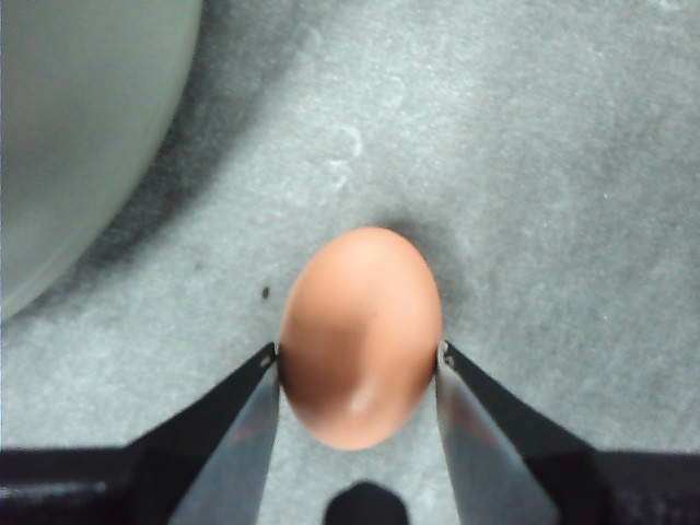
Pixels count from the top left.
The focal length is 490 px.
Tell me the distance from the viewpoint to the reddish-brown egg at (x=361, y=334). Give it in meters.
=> 0.11 m
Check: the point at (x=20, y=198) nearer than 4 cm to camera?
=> No
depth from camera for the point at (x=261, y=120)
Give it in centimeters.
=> 17 cm
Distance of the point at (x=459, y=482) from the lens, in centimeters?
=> 11 cm
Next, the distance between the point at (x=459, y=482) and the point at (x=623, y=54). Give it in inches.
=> 6 in
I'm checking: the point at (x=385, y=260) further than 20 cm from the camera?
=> No
